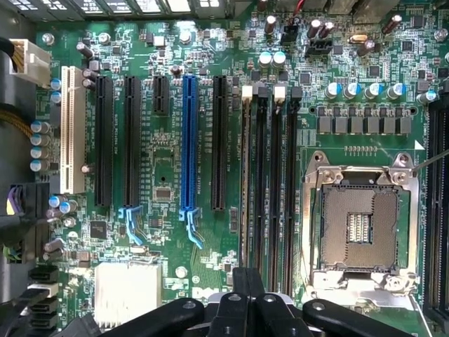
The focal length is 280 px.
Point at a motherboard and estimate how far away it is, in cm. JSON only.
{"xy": [257, 140], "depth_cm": 18.9}
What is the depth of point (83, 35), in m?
0.20
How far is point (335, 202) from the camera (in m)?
0.19
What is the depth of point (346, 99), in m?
0.19
